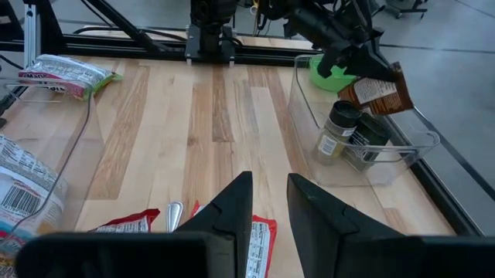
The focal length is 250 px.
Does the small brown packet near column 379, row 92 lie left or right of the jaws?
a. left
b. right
b
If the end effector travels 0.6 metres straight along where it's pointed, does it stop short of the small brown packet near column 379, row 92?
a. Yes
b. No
b
